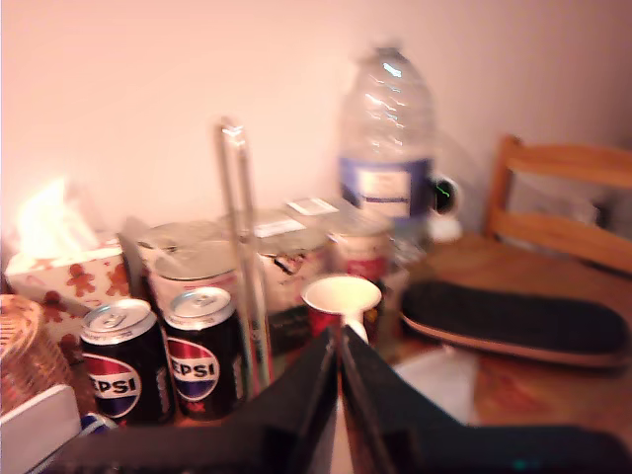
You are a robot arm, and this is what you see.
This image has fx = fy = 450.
the point at <405, 347> compared to the point at <87, 341>, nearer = the point at <87, 341>
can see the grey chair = no
the wooden chair distance from lens = 32 inches
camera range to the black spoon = no black spoon in this image
